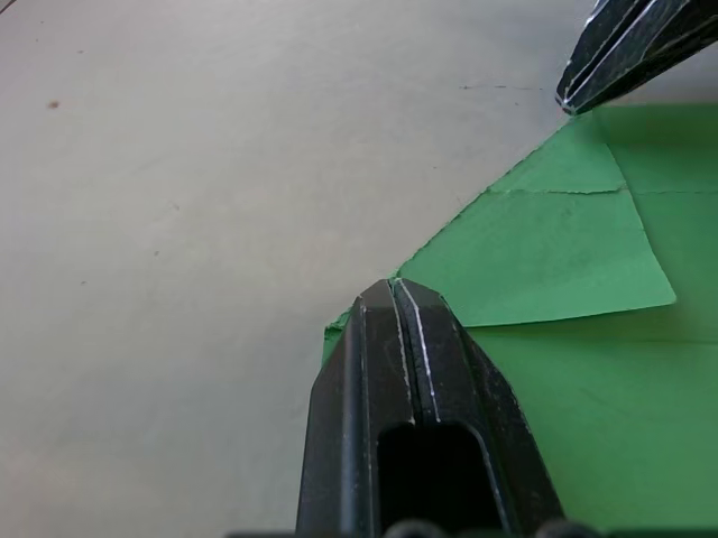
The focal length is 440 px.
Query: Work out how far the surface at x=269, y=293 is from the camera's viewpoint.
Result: About 10.7 cm from the camera.
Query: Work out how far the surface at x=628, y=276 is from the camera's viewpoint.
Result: About 10.1 cm from the camera.
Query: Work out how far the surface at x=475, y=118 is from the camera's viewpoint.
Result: About 13.2 cm from the camera.
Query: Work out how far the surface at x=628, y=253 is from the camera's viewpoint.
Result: About 10.4 cm from the camera.
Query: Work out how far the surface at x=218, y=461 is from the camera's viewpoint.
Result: About 8.7 cm from the camera.
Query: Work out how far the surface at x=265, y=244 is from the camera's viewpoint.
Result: About 11.4 cm from the camera.
